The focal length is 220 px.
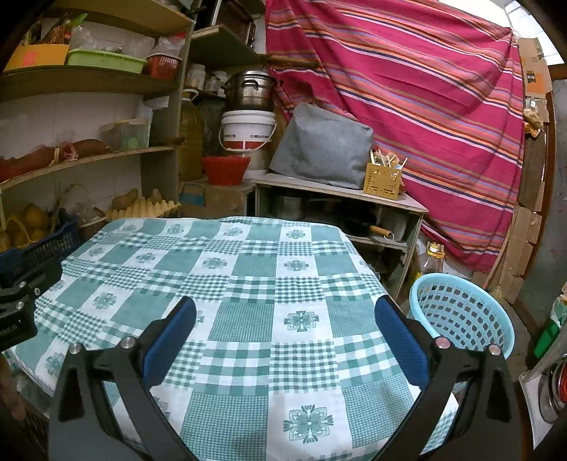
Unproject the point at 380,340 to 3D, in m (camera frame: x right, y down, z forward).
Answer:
(0.130, 0.145, 0.249)

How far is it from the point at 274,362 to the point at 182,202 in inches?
35.75

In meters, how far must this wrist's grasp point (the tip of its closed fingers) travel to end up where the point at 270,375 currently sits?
0.141

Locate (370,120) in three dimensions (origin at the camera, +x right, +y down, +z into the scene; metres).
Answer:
(0.474, -0.619, 1.027)

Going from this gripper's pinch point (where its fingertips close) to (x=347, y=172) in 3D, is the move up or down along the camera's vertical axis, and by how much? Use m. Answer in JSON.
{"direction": "up", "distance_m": 0.303}

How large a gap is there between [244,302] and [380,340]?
20.7cm

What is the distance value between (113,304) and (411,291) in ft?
1.633

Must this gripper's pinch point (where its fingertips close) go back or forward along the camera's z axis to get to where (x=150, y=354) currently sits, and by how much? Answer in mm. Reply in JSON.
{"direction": "back", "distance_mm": 70}

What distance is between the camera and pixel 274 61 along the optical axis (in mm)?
1064

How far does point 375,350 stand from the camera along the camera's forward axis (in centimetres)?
23.5

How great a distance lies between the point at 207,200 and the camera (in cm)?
90.2

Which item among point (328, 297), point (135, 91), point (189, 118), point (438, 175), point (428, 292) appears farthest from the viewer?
point (438, 175)

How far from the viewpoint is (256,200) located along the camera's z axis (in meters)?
0.978

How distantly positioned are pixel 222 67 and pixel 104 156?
3.516 ft

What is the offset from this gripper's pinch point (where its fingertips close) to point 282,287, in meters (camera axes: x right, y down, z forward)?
(-0.005, 0.057, 0.233)

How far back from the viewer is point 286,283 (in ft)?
1.230

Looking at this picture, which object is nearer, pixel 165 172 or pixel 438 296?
pixel 438 296

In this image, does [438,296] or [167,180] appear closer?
[438,296]

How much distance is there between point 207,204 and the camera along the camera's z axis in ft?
2.982

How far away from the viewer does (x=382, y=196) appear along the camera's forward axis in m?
0.843

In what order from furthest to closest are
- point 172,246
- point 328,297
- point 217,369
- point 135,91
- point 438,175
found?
1. point 438,175
2. point 135,91
3. point 172,246
4. point 328,297
5. point 217,369

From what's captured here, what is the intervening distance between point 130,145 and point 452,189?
164.3cm

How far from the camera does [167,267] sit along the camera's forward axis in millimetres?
381

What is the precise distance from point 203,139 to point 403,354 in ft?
4.103

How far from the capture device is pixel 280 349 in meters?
0.239

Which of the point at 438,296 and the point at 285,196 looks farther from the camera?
the point at 285,196

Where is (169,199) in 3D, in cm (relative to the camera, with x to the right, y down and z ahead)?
(-54.5, -15.8, 92.7)
